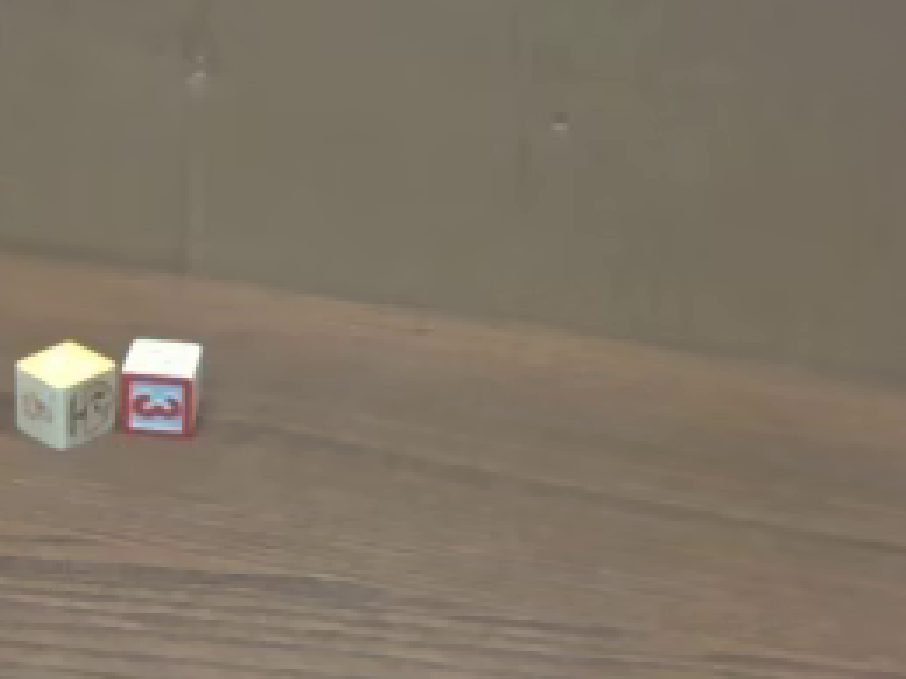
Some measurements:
**Planning a pinch grasp on the yellow-faced cube near [64, 379]: how wide is it?
[a] 0.04 metres
[b] 0.07 metres
[c] 0.02 metres**
a

**In three-dimensional space, how far apart are the red-faced cube near [162, 362] and the yellow-faced cube near [64, 379]?
[a] 0.07 metres
[b] 0.04 metres
[c] 0.03 metres**
b

**Quick one: depth of the red-faced cube near [162, 362]?
[a] 1.12 metres
[b] 0.48 metres
[c] 1.71 metres
[d] 0.73 metres**
b

